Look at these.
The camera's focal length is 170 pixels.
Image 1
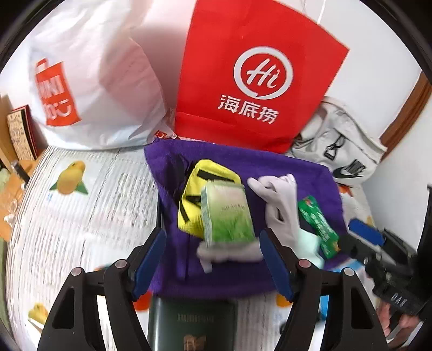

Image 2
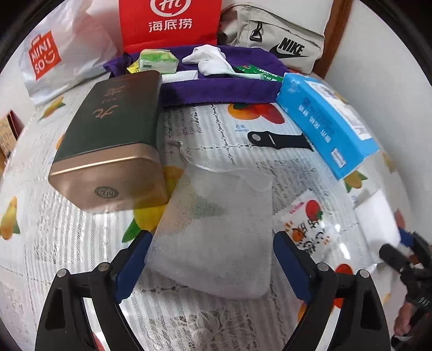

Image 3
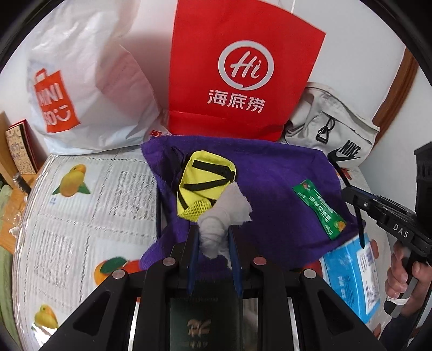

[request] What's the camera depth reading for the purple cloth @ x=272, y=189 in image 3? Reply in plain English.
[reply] That's 0.268 metres.
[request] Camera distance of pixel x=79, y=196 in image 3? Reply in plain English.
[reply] Somewhere near 0.193 metres.
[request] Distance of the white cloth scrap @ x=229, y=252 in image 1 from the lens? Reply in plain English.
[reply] It's roughly 0.175 metres from the lens.
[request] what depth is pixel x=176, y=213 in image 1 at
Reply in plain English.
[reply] Estimated at 0.198 metres.
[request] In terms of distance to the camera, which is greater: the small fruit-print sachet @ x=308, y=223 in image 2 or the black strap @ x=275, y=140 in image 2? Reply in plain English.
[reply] It would be the black strap.
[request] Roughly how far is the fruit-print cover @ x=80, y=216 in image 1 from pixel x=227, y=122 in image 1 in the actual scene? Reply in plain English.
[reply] Close to 0.268 metres.
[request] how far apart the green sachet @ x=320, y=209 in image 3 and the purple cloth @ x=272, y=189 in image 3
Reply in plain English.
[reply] ~0.104 metres
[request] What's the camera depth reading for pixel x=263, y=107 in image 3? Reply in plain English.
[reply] Looks like 0.256 metres.
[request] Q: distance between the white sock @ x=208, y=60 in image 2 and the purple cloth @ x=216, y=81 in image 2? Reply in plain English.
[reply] Straight line: 0.081 metres.
